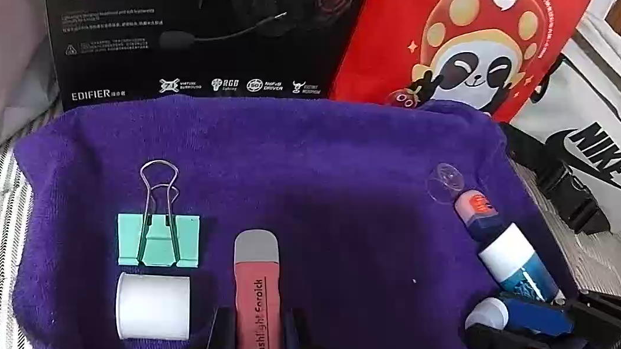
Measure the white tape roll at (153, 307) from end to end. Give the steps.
Real size ≈ 2.8 cm
Opposite edges: (152, 340), (153, 275)
Size in the image = √((153 − 152)² + (340 − 275)²) = 65 px
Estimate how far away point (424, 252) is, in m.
0.22
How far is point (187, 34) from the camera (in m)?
0.20
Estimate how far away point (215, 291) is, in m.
0.18
